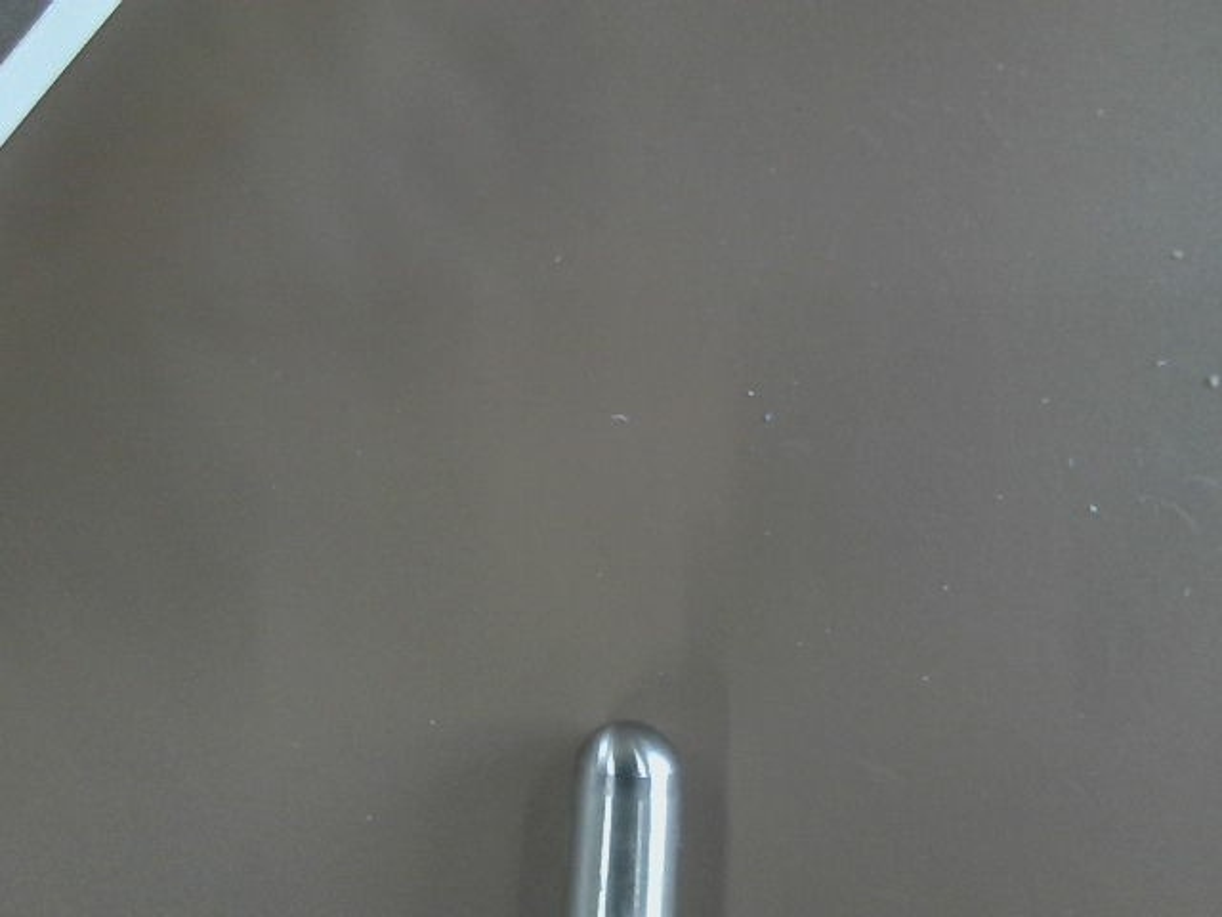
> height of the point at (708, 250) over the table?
0.0cm
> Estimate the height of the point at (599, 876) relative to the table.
1.8cm
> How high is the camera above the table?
21.2cm
